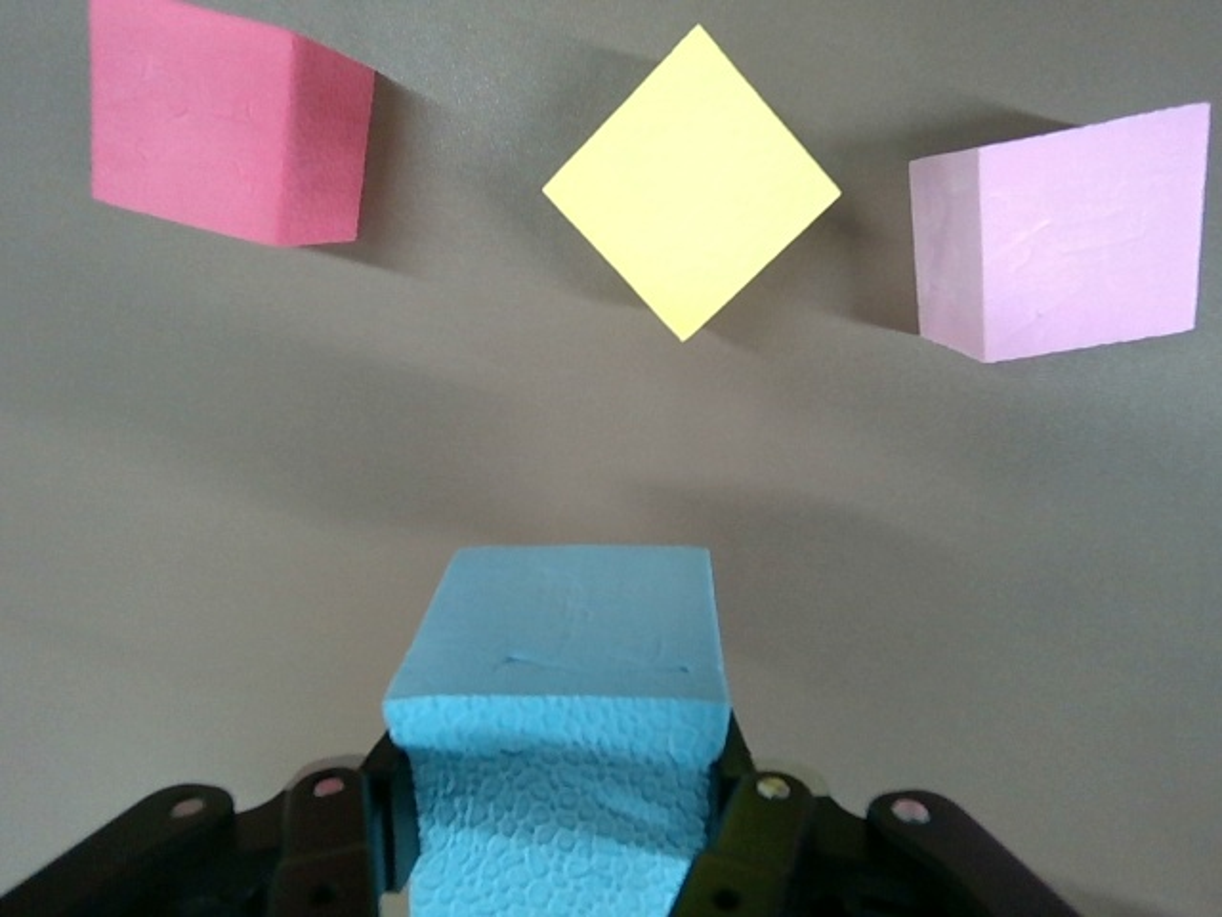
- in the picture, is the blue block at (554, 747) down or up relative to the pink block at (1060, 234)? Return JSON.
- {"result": "down"}
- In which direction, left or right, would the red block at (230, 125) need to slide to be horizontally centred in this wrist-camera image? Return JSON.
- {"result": "right"}
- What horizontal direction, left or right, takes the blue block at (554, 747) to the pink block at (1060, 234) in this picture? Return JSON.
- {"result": "right"}
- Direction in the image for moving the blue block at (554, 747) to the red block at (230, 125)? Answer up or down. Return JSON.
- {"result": "up"}
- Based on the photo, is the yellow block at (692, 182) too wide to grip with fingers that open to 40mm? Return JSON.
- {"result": true}
